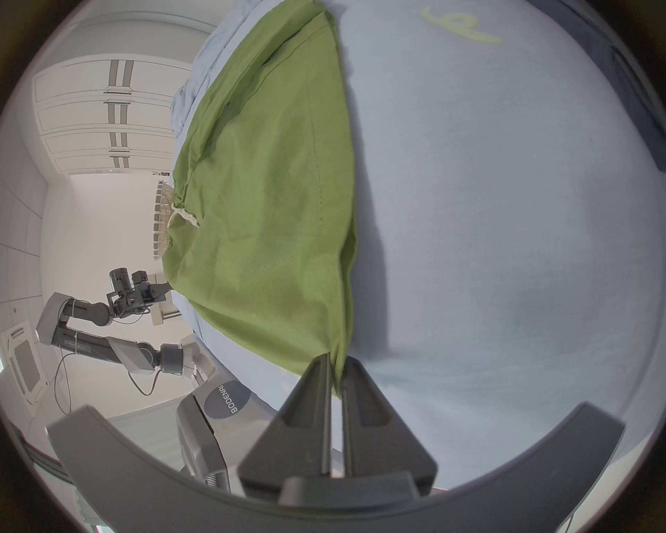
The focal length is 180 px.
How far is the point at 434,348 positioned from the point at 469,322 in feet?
0.070

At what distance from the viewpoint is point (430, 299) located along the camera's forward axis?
7.1 centimetres

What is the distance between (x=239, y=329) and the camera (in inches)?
5.76

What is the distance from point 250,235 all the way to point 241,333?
0.088 meters

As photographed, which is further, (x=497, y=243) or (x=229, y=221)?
(x=229, y=221)

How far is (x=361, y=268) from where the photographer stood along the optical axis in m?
0.089

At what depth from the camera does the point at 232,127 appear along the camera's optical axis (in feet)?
0.416

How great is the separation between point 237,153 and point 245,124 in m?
0.028

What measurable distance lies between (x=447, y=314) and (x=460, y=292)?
0.011 metres

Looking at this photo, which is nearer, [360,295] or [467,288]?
[467,288]

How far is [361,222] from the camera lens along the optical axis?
8.5cm

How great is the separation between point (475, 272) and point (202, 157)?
0.301 metres

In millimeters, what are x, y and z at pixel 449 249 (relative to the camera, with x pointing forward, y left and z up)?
(63, -46, 7)

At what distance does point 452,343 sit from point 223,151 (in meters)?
0.233

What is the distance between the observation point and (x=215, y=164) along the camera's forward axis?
0.155 meters

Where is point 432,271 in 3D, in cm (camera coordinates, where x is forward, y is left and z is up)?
(6.9, -4.2, -0.2)

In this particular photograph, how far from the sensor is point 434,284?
0.226ft

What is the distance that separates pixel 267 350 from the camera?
12.7 centimetres

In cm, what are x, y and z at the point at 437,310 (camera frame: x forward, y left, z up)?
(6.9, -4.5, -1.8)

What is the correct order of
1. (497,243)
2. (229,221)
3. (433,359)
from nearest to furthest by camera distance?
(497,243), (433,359), (229,221)

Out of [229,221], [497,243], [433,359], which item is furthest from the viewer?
[229,221]

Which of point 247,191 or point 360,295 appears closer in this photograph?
point 360,295

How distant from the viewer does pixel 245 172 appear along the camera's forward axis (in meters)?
0.119
